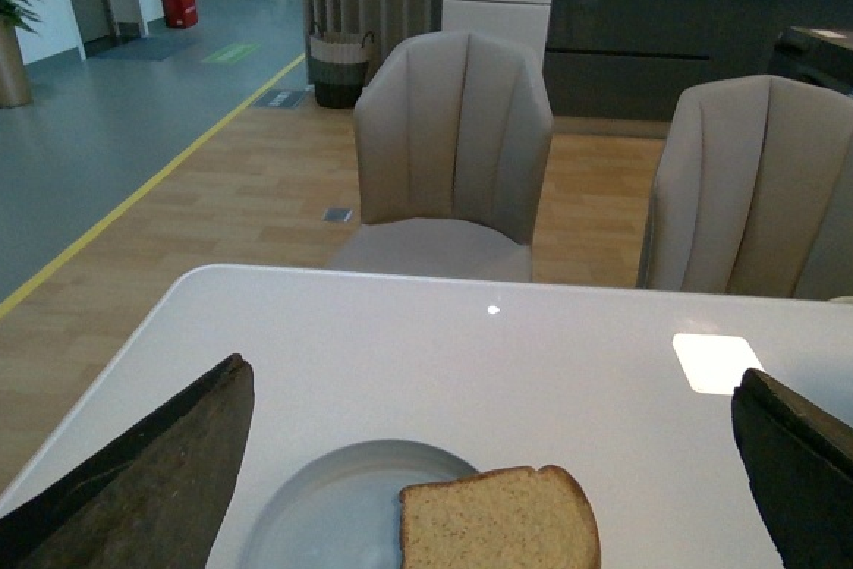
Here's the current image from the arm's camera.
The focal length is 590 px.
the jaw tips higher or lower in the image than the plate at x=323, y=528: higher
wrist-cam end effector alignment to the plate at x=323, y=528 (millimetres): left by 99, down by 343
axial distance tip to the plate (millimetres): 212
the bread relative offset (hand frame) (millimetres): right by 36, down by 311, forward by 182
